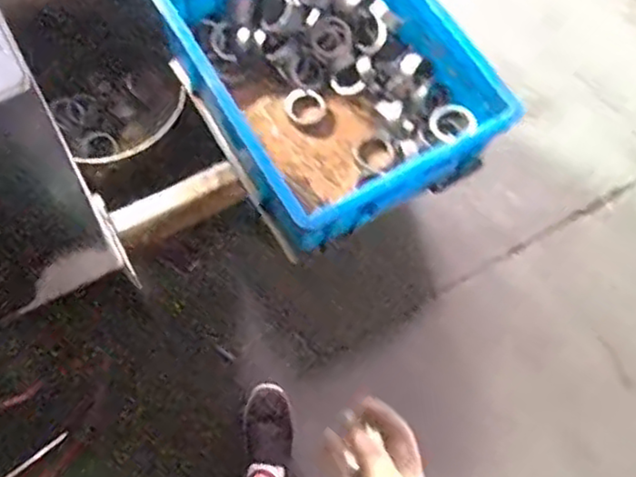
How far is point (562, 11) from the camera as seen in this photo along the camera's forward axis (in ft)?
5.195

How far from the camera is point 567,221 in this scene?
1620 millimetres

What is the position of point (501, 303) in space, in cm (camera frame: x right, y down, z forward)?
(39.6, 14.1, 158.7)

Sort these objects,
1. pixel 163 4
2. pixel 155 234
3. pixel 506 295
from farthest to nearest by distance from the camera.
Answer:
pixel 506 295 → pixel 155 234 → pixel 163 4

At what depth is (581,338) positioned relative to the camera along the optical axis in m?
1.527

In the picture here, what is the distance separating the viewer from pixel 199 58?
0.701m

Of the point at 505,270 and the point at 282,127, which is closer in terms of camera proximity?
the point at 282,127

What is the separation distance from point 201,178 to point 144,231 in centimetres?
8.9

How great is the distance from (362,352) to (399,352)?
3.23 inches

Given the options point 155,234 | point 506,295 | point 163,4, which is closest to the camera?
point 163,4

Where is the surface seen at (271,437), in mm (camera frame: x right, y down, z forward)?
(-98, 386, 1350)

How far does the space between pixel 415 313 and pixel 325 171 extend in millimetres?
890

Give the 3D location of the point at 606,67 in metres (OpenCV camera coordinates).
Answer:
(0.638, -0.389, 1.628)

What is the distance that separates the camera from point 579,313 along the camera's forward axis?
1.546 m

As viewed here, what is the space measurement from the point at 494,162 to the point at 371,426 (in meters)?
1.134

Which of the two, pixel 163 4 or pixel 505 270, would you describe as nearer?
pixel 163 4

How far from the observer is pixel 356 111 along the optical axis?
2.627ft

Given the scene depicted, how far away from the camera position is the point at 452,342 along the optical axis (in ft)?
5.243

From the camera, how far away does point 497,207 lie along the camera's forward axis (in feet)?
5.274

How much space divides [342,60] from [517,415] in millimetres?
1018

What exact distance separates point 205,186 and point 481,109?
0.311m

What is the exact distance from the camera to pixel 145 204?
0.756m

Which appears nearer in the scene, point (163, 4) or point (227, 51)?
point (163, 4)
